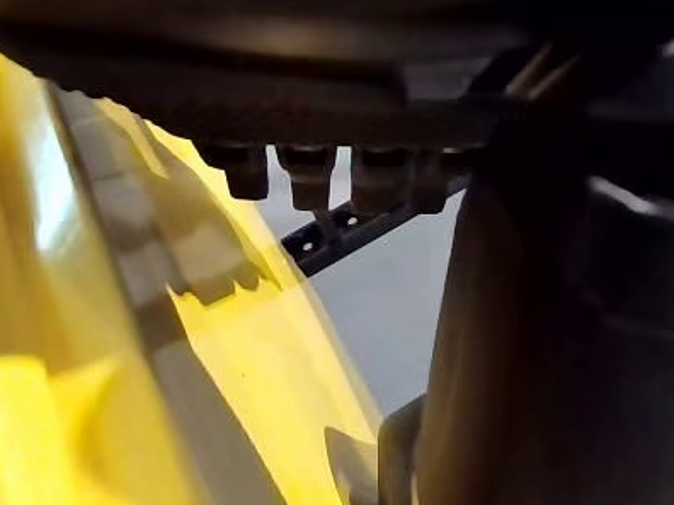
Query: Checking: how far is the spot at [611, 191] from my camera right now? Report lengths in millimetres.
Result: 44 millimetres
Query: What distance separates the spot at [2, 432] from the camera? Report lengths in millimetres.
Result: 61 millimetres
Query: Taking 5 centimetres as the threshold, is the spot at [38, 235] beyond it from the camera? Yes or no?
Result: yes
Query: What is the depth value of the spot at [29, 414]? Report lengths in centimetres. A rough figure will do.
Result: 6 centimetres
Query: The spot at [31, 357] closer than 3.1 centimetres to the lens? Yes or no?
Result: no
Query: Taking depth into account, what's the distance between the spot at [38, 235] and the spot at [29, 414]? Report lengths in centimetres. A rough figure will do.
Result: 3 centimetres
